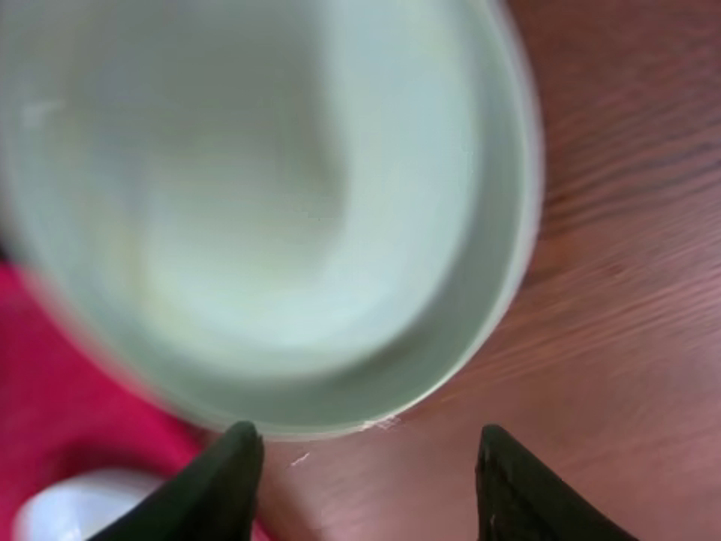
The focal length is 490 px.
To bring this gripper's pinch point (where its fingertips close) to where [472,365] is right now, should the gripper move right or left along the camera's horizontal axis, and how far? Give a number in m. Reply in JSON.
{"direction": "right", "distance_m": 0.041}

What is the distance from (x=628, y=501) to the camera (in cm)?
18.3

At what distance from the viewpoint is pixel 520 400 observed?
18.1 cm

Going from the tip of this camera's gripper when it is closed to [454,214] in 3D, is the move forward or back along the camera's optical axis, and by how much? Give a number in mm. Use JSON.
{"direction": "forward", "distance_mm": 65}

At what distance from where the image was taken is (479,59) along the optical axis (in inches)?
5.52

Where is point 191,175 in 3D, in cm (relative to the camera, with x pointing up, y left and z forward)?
(3.6, 6.4, 18.4)

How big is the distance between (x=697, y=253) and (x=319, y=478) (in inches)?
7.09

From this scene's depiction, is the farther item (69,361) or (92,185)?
(69,361)

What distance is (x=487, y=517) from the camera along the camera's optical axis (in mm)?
86

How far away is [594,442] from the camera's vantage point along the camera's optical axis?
178mm

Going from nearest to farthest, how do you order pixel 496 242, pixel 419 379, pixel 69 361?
1. pixel 496 242
2. pixel 419 379
3. pixel 69 361

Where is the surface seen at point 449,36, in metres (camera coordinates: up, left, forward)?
(0.068, -0.026, 0.140)

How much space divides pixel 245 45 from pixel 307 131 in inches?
1.33

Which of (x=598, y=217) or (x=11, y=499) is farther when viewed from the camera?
(x=11, y=499)

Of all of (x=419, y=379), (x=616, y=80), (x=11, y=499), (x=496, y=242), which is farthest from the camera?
(x=11, y=499)

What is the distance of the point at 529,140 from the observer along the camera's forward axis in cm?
14.6

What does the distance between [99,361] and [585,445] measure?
0.730 feet

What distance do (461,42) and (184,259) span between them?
13.2 cm

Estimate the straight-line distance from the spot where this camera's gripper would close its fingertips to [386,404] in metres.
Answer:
0.095

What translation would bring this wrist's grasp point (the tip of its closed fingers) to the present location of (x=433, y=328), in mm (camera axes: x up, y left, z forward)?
(14, -26, 81)

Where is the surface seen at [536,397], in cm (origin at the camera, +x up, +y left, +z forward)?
(-4.7, -6.5, 17.9)

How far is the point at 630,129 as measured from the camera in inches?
5.41

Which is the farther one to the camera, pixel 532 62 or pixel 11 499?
pixel 11 499

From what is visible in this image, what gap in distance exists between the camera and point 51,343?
0.247 meters

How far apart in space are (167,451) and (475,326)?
6.94 inches

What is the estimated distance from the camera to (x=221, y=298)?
20.2 cm

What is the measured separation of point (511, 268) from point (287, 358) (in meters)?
0.099
